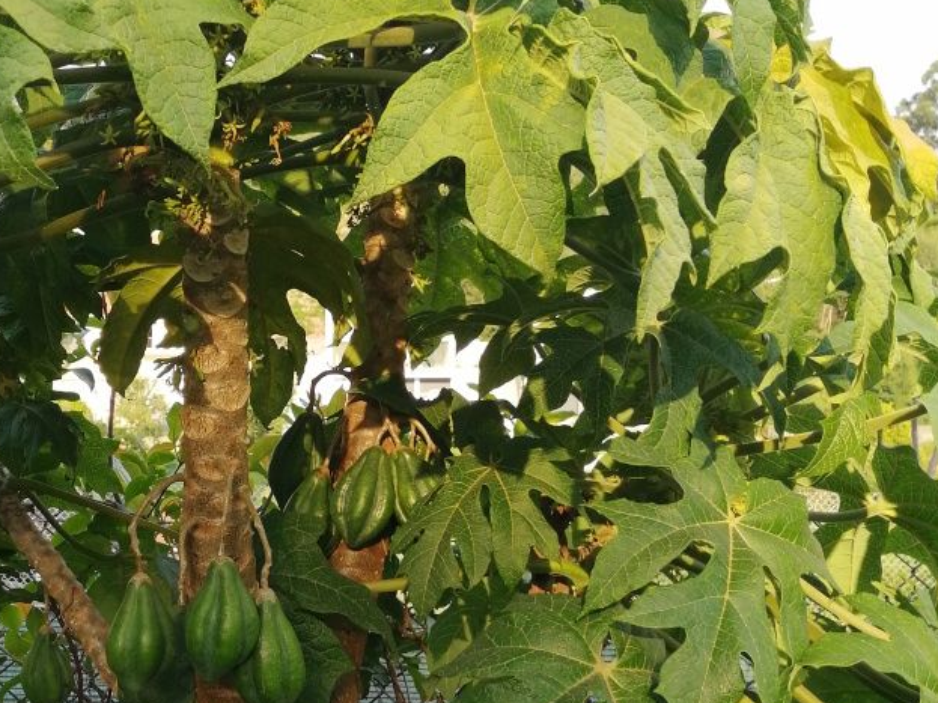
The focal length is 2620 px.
Is the separation between the green papaya fruit at (220, 620) and the camera under 1 m? Answer in JSON.
Answer: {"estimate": false}
Is the separation between point (390, 222) and the camera under 0.94 m? Answer in JSON.
Answer: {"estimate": false}
Is the separation between point (226, 437) and the camera under 1 m? Answer in JSON.
Answer: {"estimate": false}
Is the separation between point (642, 536) and the camera under 5 m? Answer in JSON.
Answer: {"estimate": true}
Is the separation between point (761, 589) and the camera under 3 m? Answer in JSON.
Answer: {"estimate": true}
